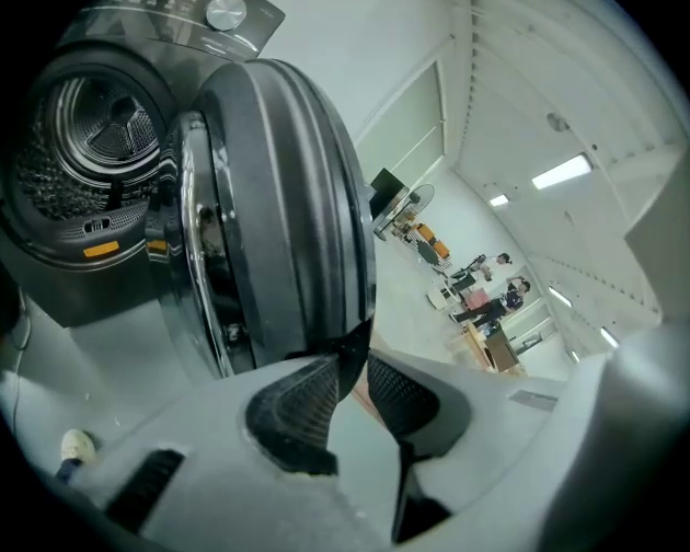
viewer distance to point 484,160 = 249 cm.
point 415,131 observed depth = 206 cm.
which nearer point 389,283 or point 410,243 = Point 389,283.
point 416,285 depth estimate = 297 cm.
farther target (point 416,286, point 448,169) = Point 448,169.
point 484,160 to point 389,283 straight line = 360 cm.
